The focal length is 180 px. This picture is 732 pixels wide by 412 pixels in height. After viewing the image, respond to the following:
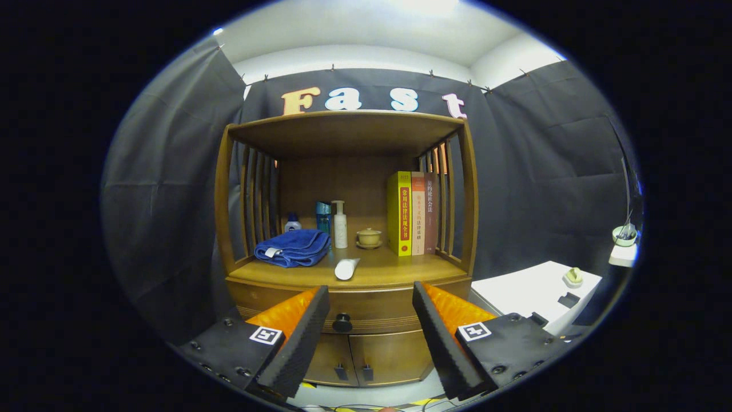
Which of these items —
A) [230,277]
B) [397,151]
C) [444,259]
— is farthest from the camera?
[397,151]

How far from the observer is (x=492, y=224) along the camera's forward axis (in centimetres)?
79.3

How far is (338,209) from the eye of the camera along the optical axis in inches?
26.88

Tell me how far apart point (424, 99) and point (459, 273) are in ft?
2.98

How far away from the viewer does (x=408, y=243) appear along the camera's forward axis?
0.55 m

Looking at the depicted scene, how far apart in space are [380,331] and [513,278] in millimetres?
677

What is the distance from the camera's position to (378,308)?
34.0 cm

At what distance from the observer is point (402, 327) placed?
339 mm

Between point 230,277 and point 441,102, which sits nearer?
point 230,277

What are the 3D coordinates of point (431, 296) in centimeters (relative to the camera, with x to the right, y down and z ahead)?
(4.4, 7.3, 11.4)

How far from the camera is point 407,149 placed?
2.092 ft

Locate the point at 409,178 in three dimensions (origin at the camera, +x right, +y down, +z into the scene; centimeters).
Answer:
(11.8, -10.5, 55.4)

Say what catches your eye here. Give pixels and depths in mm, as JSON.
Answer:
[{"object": "shut drawer", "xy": [366, 312], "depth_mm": 339}]

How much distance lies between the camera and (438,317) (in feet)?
0.27

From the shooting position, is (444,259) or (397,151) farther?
(397,151)

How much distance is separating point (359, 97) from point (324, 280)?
2.873ft

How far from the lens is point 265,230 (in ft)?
1.87

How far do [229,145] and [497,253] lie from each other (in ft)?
4.06
